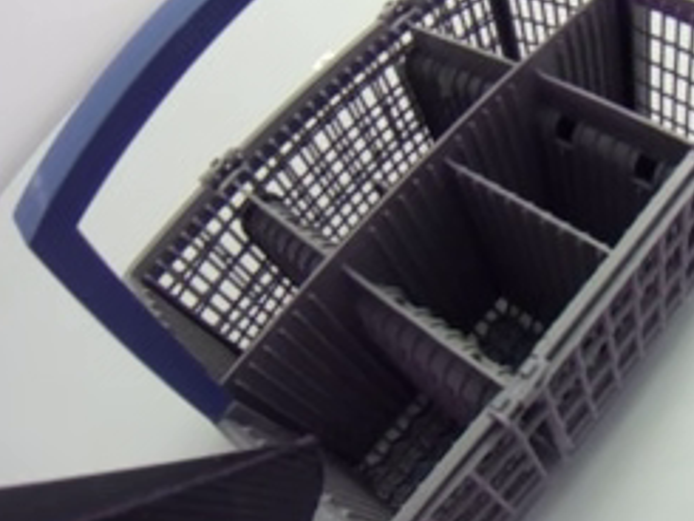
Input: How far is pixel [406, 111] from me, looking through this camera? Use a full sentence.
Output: The distance between the camera and pixel [406, 111] comes out to 29.2 cm.
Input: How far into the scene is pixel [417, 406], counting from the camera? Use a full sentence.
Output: Pixel [417, 406] has a depth from the camera of 27.7 cm.
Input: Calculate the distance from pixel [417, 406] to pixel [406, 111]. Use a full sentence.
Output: The distance from pixel [417, 406] to pixel [406, 111] is 13.4 cm.
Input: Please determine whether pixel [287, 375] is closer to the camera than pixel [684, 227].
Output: No
